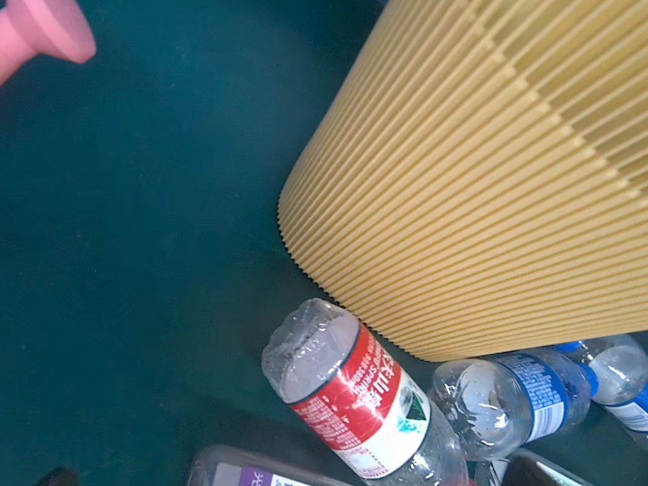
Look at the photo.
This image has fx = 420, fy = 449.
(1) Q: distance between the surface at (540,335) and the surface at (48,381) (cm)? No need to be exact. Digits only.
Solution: 27
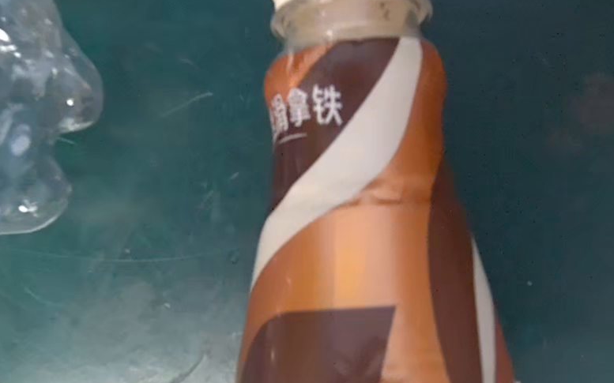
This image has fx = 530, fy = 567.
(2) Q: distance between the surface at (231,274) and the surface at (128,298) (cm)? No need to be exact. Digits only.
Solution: 3
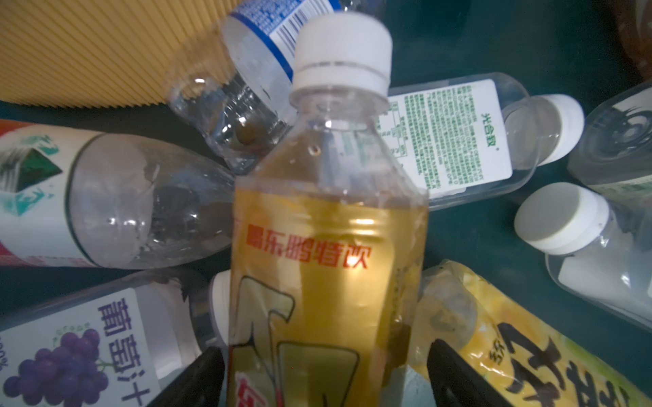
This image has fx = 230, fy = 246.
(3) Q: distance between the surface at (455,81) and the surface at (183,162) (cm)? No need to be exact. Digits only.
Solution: 15
